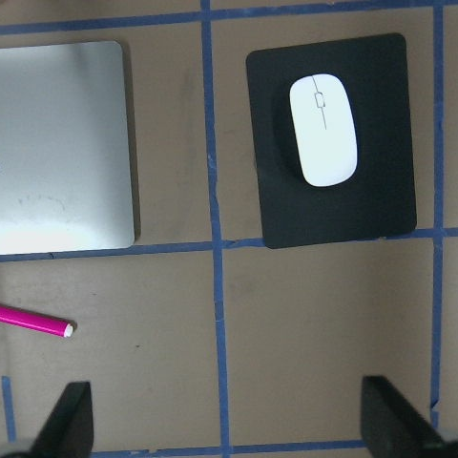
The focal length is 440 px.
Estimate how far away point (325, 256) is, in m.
0.483
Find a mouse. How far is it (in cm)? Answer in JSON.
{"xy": [321, 114], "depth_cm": 44.0}
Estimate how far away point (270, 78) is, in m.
0.459
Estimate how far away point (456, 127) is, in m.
0.464
